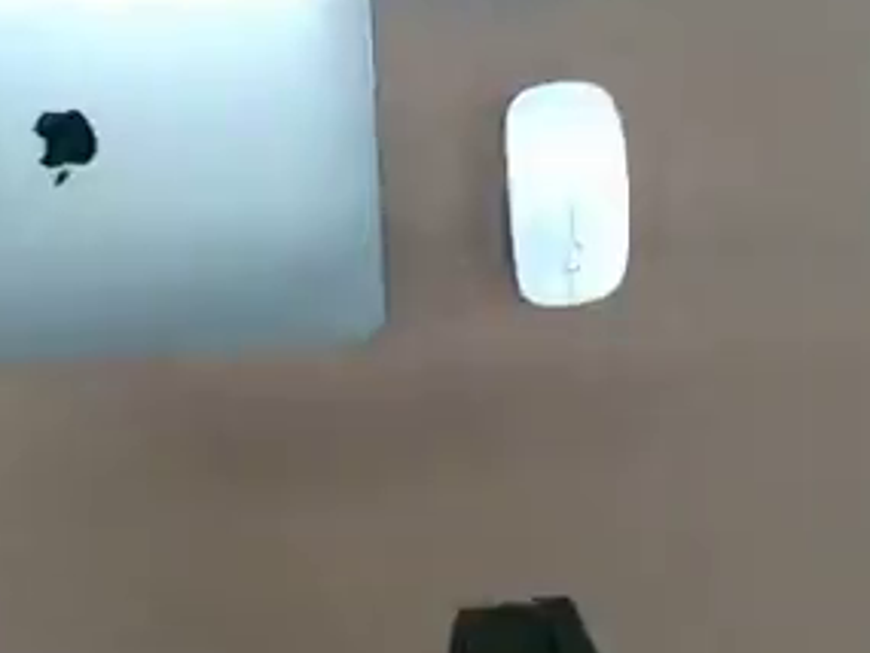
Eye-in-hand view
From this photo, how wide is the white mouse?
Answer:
approx. 0.060 metres
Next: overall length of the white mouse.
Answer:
approx. 0.110 metres
